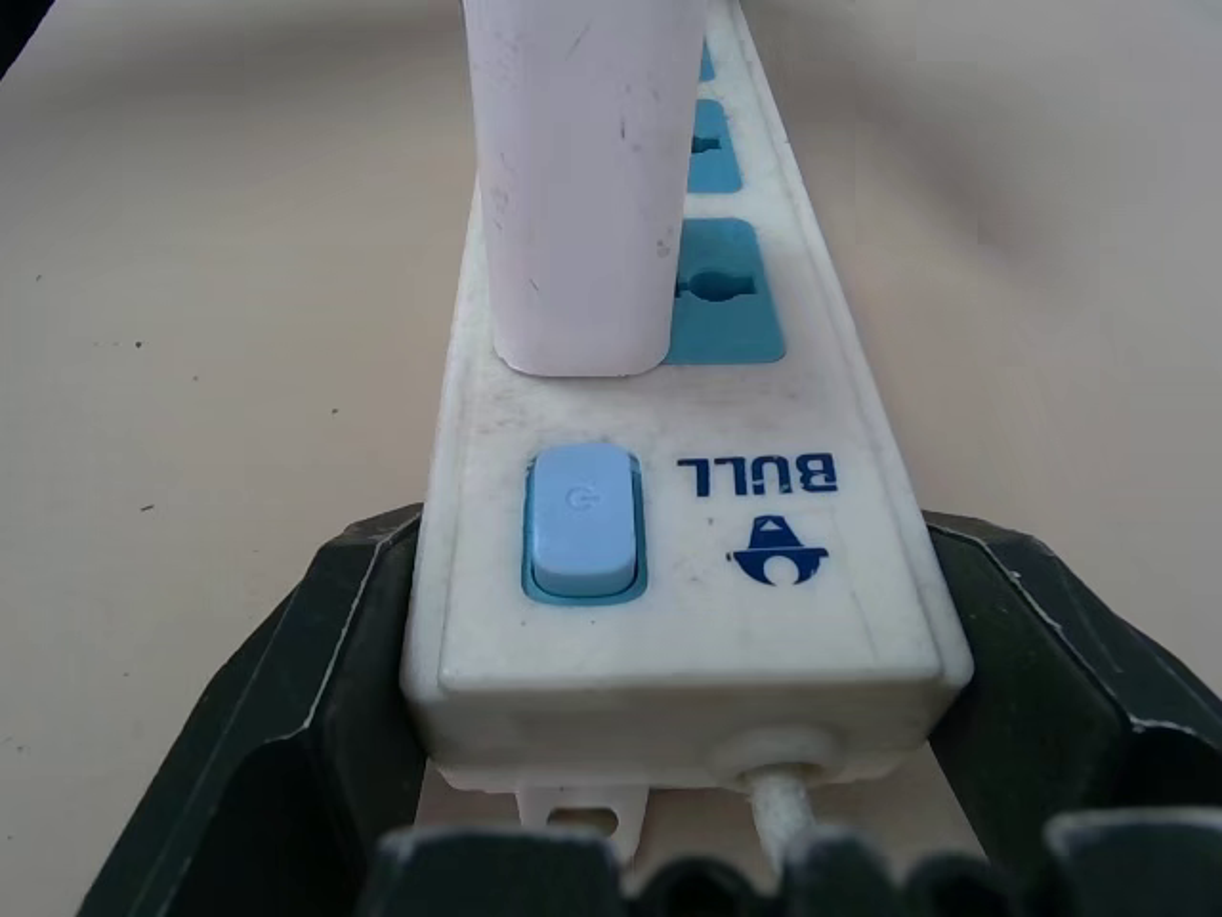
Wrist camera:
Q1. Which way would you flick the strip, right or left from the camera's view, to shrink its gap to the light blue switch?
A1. Left.

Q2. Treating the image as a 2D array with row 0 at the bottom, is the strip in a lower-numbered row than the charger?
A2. Yes.

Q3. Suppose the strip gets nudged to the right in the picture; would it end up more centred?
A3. No.

